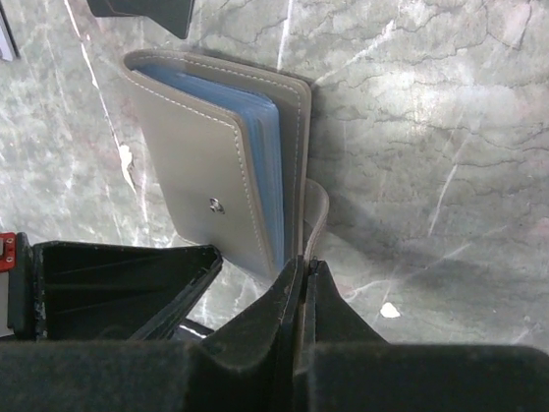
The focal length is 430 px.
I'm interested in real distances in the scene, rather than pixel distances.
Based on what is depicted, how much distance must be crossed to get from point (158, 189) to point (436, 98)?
176mm

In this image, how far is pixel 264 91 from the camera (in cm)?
16.7

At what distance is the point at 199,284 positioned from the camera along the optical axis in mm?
209

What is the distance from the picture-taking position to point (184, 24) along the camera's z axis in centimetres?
18.4

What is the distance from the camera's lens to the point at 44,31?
253 millimetres

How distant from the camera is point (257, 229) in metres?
0.179

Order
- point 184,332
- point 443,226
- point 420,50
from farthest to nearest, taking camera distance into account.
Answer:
point 184,332 → point 443,226 → point 420,50

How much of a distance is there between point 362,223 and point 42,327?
4.93 inches

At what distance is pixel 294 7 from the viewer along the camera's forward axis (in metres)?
0.149

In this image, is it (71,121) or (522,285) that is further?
(71,121)

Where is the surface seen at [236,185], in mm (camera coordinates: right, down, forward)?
(-14, -8, 168)

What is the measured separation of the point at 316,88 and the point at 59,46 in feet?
0.555

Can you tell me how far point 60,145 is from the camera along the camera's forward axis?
30.9 cm

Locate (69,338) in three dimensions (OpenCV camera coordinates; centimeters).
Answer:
(-7.9, 5.2, 17.4)

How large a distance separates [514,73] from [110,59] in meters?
0.193

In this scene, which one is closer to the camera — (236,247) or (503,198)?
(503,198)

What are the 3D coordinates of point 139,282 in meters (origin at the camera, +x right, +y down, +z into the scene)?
(-0.060, 0.035, 0.200)

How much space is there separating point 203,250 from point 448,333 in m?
0.123

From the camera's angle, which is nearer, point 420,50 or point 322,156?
point 420,50

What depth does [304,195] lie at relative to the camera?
0.185 metres

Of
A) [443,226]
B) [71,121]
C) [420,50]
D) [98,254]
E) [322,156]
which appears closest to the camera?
[420,50]

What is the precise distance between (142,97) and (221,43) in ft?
0.125

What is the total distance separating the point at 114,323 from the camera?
0.608ft
